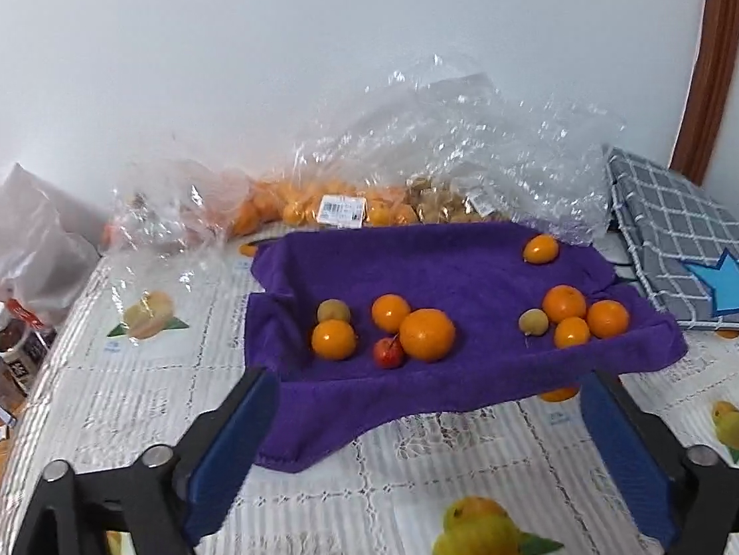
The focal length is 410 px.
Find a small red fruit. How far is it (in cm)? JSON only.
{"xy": [390, 353], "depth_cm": 30.2}
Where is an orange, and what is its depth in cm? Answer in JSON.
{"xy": [427, 332], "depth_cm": 30.4}
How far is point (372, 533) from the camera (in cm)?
19.9
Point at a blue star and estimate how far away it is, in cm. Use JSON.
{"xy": [736, 294], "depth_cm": 39.6}
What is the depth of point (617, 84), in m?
0.592
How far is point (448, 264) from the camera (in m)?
0.441
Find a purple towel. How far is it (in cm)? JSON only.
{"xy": [463, 269], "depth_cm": 43.6}
